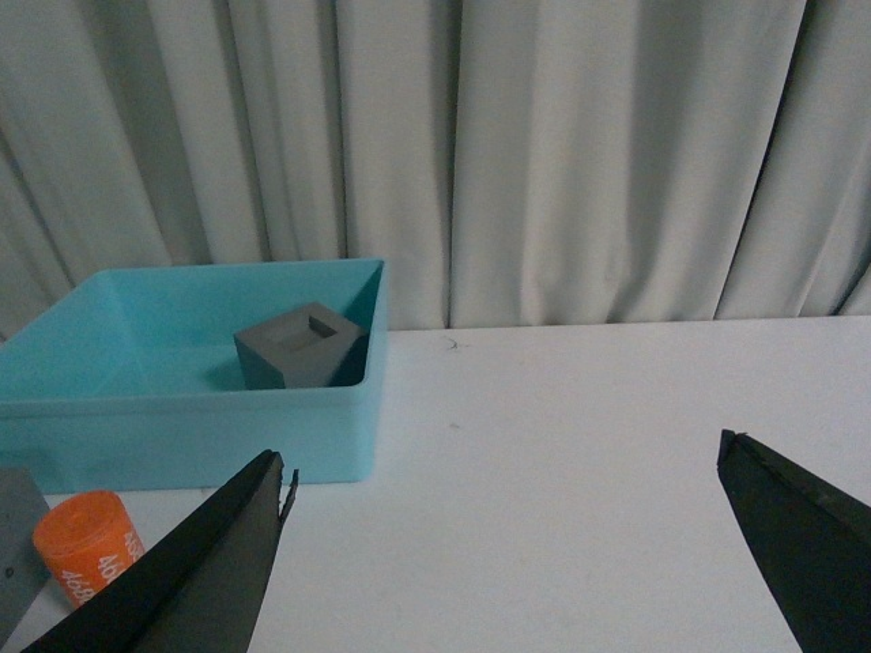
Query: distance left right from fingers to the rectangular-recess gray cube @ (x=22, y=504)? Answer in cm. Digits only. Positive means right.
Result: -27.7
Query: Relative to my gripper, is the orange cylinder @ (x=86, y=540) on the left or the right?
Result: left
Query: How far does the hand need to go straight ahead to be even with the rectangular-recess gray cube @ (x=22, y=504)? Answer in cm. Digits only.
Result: 16.9
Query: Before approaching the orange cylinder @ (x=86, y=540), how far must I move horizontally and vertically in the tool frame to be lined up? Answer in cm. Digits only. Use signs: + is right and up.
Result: -20.8, -18.6
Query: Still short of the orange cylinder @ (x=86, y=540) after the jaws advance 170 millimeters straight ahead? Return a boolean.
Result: false
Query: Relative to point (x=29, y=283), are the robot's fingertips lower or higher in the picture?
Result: lower
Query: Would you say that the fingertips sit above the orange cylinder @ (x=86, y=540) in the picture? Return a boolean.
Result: true
